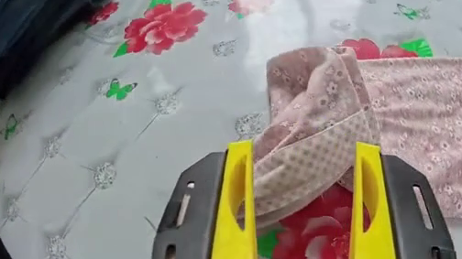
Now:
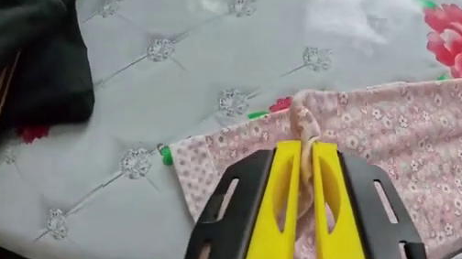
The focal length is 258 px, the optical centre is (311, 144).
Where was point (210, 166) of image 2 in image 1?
out of view
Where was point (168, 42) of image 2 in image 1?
[59, 239]
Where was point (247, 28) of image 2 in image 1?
[115, 200]
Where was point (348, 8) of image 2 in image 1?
[212, 121]
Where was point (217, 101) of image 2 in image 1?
out of view
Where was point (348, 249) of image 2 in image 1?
moved
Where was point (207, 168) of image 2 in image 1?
out of view
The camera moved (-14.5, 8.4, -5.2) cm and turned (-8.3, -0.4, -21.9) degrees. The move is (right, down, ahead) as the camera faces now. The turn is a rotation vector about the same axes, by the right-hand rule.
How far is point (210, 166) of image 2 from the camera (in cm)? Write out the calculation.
In image 1: out of view, so can't triangulate
Estimated depth ≈ 24.5 cm
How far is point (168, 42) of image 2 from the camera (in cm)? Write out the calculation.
In image 1: (59, 239)
Lens distortion: too large to triangulate
Estimated depth ≈ 26.5 cm
